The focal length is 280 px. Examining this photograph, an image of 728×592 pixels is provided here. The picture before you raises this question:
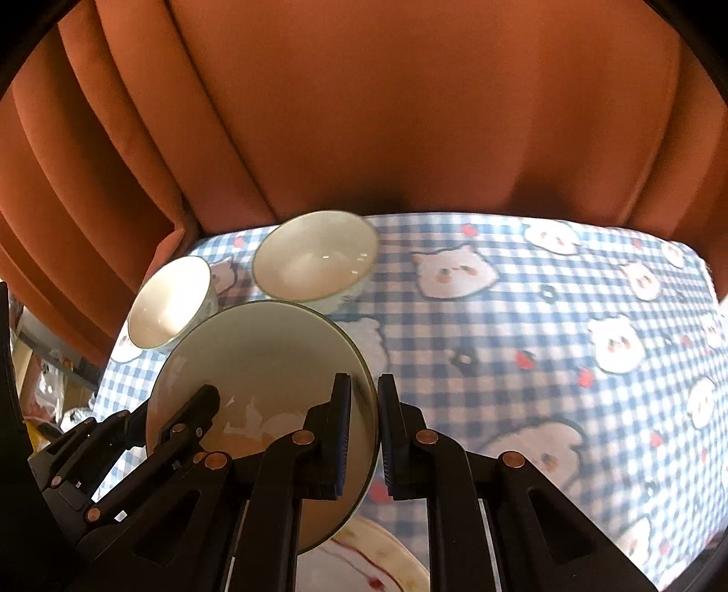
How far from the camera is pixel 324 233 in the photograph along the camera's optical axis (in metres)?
0.297

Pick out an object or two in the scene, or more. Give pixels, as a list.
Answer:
- red-patterned plate [377,560]

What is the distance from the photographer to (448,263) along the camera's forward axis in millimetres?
321

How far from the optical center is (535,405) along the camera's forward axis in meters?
0.216

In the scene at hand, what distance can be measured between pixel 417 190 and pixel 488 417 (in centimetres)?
29.0

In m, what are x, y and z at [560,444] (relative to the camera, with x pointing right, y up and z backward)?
(0.184, -0.122, -0.189)

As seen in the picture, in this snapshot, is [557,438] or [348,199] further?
[348,199]

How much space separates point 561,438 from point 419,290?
218 millimetres

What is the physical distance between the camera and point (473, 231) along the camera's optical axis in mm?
349

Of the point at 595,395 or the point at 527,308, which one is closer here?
the point at 595,395

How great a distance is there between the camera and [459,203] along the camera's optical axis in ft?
1.176

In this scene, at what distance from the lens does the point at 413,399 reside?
0.239 metres

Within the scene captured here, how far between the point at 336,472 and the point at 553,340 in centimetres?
28.1

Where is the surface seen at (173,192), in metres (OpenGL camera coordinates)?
(-0.261, 0.166, -0.297)

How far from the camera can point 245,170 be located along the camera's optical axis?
1.026 ft

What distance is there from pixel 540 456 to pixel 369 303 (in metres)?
0.235

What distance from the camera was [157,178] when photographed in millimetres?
267

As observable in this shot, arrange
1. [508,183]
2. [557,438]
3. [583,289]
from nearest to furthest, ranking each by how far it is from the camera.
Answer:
[557,438] → [583,289] → [508,183]
